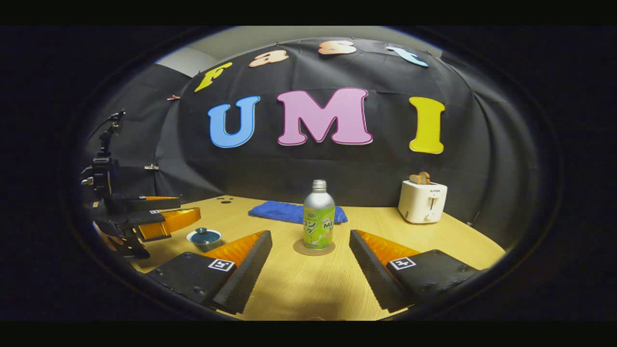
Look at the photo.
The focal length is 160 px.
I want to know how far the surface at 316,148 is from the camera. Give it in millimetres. 571 mm
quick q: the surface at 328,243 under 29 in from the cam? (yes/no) Yes
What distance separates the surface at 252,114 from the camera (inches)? 22.6 in
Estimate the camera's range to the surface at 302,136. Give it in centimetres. 56.3 cm
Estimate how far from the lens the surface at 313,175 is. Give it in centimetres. 61.6 cm
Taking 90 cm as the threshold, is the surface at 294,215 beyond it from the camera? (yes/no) No
